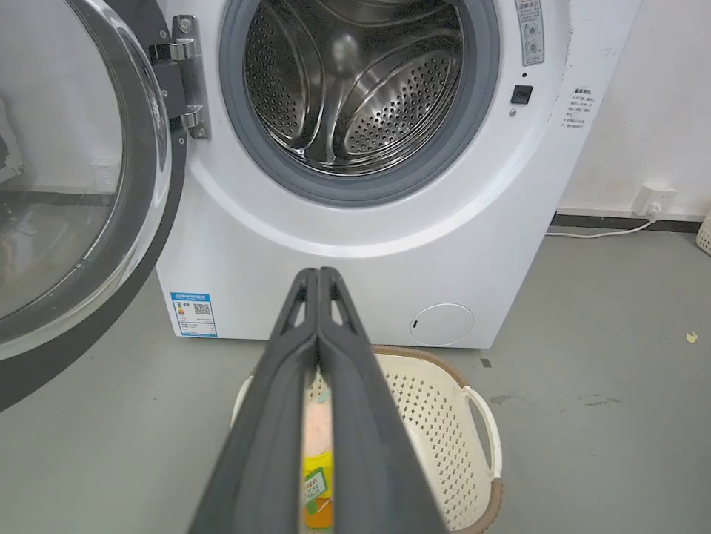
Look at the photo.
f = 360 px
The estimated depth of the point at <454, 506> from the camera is 45.4 centimeters.
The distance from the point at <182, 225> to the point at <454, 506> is 52.3 centimeters.
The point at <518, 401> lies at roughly 66.5 centimeters from the camera.
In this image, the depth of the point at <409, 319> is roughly 65.5 centimeters.
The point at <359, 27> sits 66.9 centimeters from the camera.
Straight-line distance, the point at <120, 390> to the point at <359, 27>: 79.4 centimeters.
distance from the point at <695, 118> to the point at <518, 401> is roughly 97.3 centimeters
